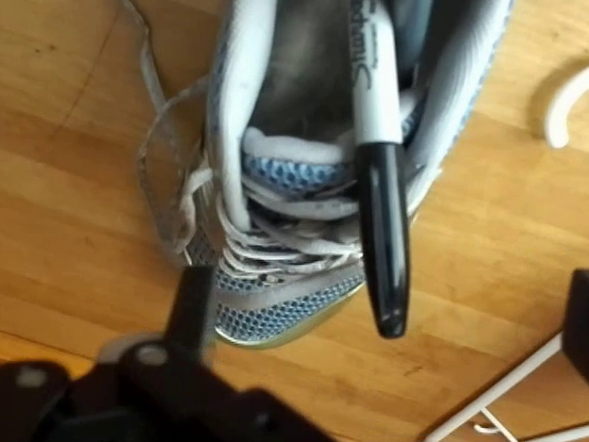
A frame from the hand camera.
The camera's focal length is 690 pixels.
> I'd like to know the distance between the surface at <196, 289> and the black cap at <384, 224>. Answer in centimetres. Answer in JSON.
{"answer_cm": 5.5}
> How far into the scene is the black cap at <384, 224>, counting from the camera? Answer in centimetres. Answer in JSON.
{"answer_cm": 17.4}
> Checking: how far is the surface at <375, 221> from the surface at <249, 396>? Answer in centimetres. Answer in JSON.
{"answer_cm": 8.4}
